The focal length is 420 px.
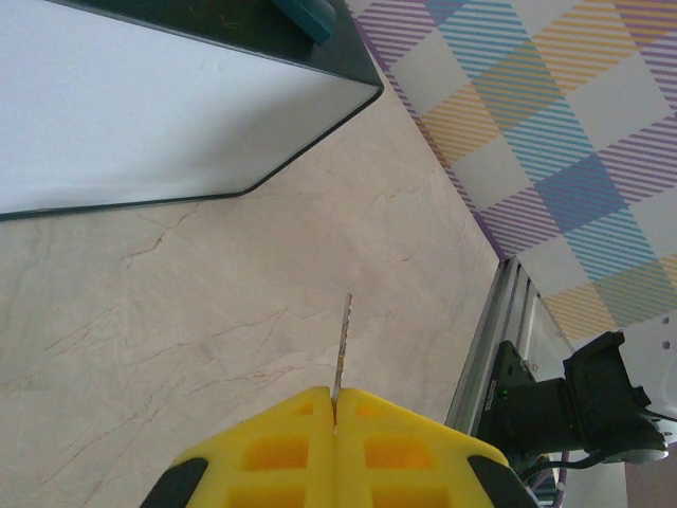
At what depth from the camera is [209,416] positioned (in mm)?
204

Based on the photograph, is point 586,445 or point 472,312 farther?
point 472,312

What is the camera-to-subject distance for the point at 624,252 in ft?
1.940

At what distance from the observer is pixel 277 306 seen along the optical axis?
265 mm

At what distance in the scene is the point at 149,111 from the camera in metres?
0.141

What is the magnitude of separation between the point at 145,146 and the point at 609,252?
25.56 inches

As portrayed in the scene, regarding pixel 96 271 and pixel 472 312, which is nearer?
pixel 96 271

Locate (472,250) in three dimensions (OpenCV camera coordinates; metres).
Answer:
(0.182, -0.007, 0.540)

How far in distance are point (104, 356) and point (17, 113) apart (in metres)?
0.107

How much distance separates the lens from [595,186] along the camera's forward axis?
22.65 inches

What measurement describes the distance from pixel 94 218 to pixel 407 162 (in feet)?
1.240

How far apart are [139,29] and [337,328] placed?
8.96 inches

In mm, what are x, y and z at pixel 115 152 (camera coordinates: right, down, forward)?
(-84, -40, 159)

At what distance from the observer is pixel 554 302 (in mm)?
666

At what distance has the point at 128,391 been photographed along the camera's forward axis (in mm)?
183

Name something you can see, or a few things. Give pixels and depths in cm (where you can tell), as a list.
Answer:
- key (344,339)
- aluminium rail (497,339): 48.3 cm
- tin (160,106): 14.1 cm

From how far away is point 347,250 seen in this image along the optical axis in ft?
1.128
